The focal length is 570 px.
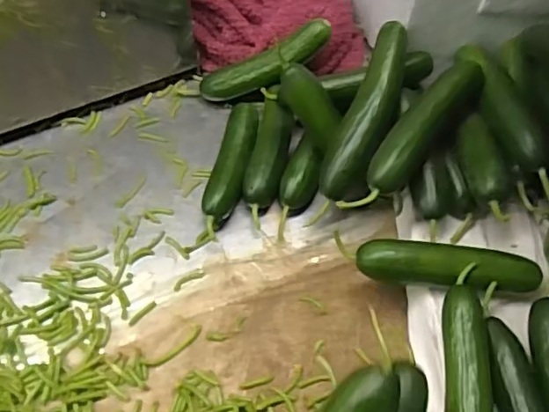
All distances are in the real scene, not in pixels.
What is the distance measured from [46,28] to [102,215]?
256mm

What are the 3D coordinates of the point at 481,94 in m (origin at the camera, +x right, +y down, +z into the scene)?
(0.166, -0.089, 0.459)

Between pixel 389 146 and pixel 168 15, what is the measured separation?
11.81 inches

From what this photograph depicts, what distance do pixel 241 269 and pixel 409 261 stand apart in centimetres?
13.8

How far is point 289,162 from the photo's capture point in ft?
1.635

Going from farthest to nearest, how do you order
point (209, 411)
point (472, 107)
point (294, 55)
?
point (294, 55)
point (472, 107)
point (209, 411)

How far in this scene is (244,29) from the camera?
0.548m

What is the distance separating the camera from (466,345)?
1.257 feet

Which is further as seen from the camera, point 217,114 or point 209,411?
point 217,114

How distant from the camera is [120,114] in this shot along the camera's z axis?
556 mm

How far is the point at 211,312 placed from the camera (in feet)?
1.487

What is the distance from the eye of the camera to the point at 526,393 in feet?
1.227

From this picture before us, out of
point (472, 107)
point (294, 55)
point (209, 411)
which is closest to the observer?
point (209, 411)

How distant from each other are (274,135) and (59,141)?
0.204m

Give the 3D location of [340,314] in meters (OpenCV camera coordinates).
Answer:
(0.052, 0.087, 0.460)

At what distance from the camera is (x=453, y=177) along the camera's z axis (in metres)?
0.467

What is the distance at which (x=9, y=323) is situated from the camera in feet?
1.464

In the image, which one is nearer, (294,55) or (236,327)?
(236,327)

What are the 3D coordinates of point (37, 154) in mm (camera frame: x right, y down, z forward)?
(-220, -48, 533)

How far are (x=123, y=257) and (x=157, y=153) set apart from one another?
0.357ft

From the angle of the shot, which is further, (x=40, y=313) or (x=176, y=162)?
(x=176, y=162)

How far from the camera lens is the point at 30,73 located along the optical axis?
23.13 inches

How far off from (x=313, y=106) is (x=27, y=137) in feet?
0.905
